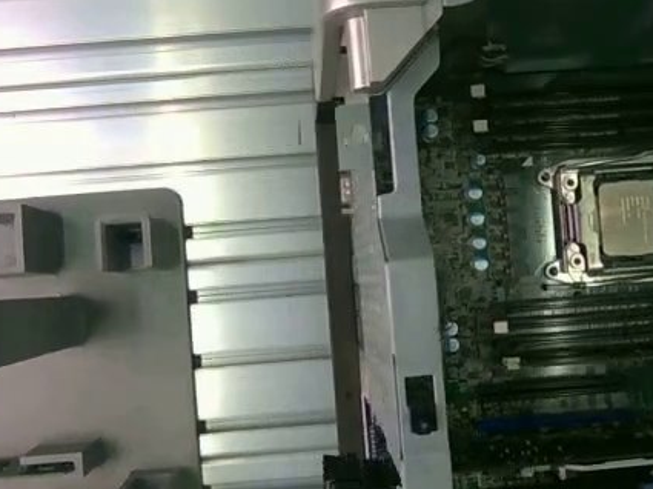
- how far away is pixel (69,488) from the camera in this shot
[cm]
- 35.6cm.
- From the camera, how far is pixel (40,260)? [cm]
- 34.3cm.
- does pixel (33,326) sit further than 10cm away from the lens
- Yes.
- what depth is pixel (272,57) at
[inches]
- 15.0in.
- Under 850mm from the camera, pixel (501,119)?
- Yes.
